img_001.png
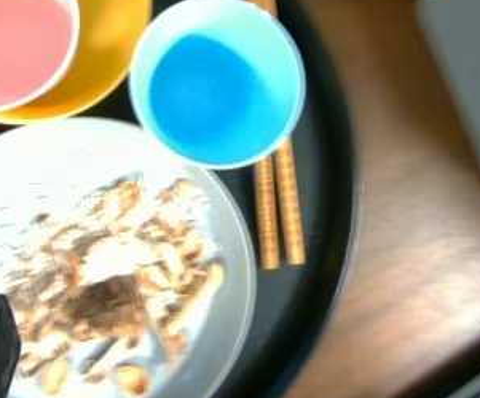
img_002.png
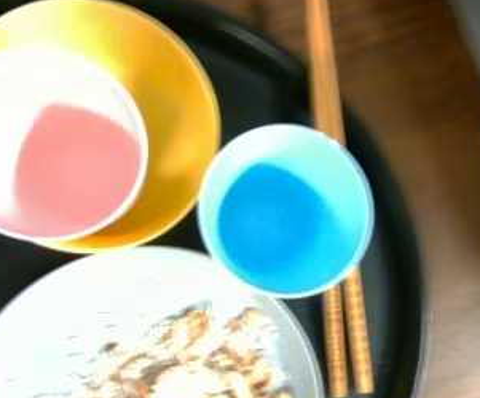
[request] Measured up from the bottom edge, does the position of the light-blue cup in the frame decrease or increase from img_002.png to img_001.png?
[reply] increase
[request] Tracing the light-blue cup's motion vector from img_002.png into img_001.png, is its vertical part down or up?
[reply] up
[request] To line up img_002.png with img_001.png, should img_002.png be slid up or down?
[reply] up
